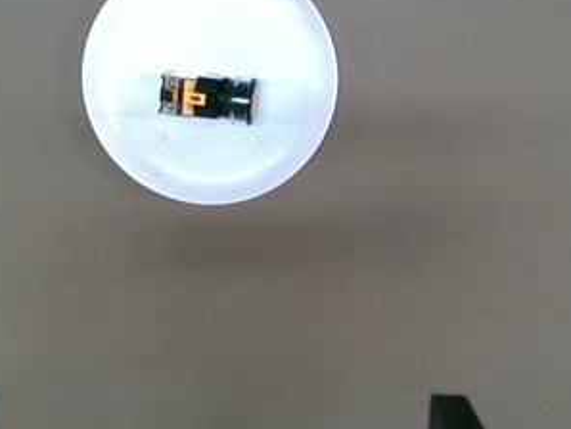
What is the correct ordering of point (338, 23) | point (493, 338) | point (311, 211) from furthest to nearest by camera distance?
point (493, 338)
point (311, 211)
point (338, 23)

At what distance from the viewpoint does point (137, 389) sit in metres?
0.618

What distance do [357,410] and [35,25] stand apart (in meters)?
0.398

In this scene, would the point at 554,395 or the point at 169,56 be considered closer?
the point at 169,56

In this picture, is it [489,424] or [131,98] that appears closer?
[131,98]

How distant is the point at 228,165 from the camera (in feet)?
1.856

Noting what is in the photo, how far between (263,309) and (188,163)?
13.2cm

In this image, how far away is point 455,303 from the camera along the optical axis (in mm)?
606

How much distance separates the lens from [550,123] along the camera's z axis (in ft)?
1.856

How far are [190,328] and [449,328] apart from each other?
0.683ft

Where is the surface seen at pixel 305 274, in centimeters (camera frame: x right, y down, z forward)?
(1.5, 4.6, 59.5)

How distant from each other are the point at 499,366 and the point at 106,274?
12.87 inches

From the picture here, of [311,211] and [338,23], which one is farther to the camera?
[311,211]

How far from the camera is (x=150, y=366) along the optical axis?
613mm

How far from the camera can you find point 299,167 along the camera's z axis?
21.74 inches

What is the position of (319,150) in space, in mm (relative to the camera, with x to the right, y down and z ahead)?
(25, -50, 565)

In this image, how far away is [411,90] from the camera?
0.555m

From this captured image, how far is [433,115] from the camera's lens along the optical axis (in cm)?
56.1

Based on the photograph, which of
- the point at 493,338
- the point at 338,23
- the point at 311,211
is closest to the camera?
the point at 338,23

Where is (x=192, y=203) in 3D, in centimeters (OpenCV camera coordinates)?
(-7.2, -0.9, 57.4)

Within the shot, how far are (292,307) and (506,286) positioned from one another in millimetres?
172

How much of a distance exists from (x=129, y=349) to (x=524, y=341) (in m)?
0.320

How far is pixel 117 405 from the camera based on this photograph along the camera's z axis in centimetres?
62.2
